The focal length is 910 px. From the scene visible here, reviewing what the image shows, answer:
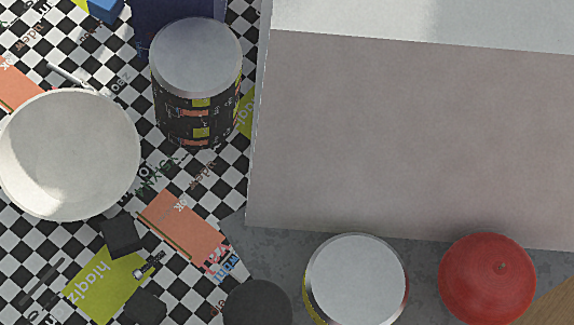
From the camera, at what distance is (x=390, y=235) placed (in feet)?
2.557

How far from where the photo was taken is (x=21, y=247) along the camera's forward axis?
2.465ft

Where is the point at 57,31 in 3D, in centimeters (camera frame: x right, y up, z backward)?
(-21.1, 12.0, -83.1)

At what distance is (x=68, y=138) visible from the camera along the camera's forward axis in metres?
0.788

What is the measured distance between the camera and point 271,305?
2.281 ft

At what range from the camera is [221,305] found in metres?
0.748

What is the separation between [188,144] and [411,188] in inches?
8.33

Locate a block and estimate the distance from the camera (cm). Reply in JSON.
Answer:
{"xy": [121, 235], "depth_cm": 73.5}

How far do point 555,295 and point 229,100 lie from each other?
0.905 metres

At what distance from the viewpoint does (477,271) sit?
2.314 ft

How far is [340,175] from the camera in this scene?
0.656 m

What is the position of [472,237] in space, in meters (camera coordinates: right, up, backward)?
(0.148, -0.060, -0.730)

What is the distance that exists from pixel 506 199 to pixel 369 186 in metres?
0.104

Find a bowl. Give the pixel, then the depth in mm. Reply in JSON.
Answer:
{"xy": [67, 154], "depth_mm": 782}

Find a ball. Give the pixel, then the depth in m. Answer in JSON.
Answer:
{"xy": [257, 314], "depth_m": 0.691}

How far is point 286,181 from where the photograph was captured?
0.674m
